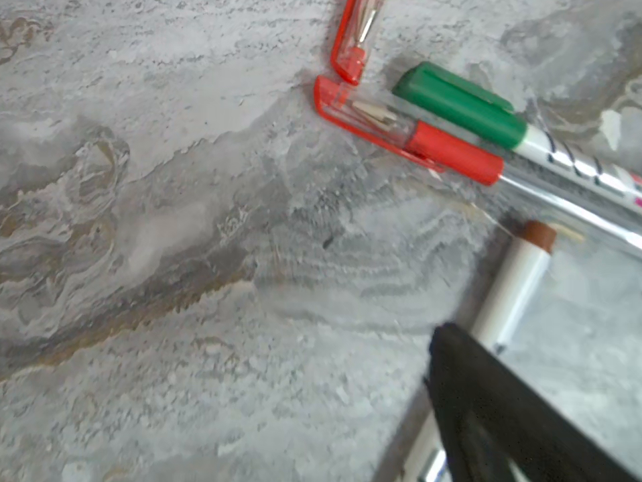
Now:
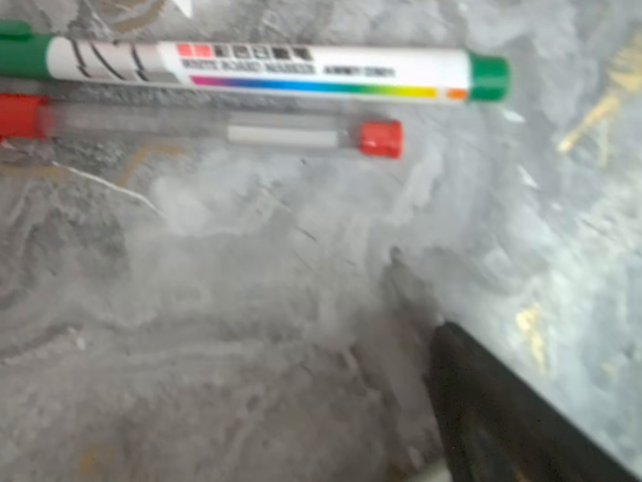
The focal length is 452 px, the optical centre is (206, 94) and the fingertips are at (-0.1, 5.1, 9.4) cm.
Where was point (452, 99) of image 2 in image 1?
out of view
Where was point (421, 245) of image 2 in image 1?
out of view
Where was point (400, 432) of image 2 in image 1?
out of view
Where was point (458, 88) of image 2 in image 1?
out of view
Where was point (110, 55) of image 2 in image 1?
[579, 158]
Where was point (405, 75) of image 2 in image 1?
out of view
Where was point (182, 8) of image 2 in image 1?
[610, 142]
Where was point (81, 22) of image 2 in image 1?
[526, 116]
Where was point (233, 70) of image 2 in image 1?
out of view
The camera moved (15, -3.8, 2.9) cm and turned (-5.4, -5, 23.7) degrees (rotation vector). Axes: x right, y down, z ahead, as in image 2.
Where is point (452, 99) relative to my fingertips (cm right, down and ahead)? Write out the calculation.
Same point in image 1: out of view, so can't triangulate
Depth ≈ 9.0 cm
Right of the camera = (x - centre x) * depth / focal length = (452 - 206) * 9.0 / 452 = 4.9 cm
Down from the camera = (y - centre y) * depth / focal length = (99 - 94) * 9.0 / 452 = 0.1 cm
From the fingertips = (right, down, depth) - fingertips = (4.9, 0.1, 9.0) - (-0.1, 5.1, 9.4) = (5.0, -5.0, -0.4) cm
Between the fingers? no
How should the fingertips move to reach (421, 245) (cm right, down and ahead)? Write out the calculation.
Same point in image 1: out of view, so can't triangulate
Depth ≈ 9.8 cm
Right of the camera ≈ 4.7 cm
Down from the camera ≈ 3.1 cm
From the fingertips = (right, down, depth) - fingertips = (4.7, 3.1, 9.8) - (-0.1, 5.1, 9.4) = (4.8, -2.0, 0.4) cm
Between the fingers? maybe
